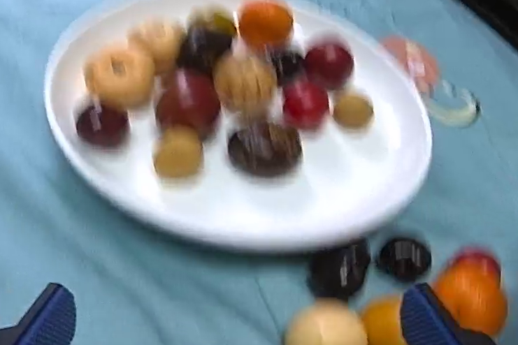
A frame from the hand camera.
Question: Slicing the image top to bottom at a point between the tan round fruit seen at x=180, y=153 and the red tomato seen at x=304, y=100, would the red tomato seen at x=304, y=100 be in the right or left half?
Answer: right

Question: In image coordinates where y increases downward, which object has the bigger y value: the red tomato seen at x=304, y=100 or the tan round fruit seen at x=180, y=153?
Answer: the tan round fruit

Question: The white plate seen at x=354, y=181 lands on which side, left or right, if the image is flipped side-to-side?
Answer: left

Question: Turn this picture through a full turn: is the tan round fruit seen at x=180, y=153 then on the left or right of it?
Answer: left

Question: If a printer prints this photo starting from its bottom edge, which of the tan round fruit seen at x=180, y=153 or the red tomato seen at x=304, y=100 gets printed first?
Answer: the tan round fruit

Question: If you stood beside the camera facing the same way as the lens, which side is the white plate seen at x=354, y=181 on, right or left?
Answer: right

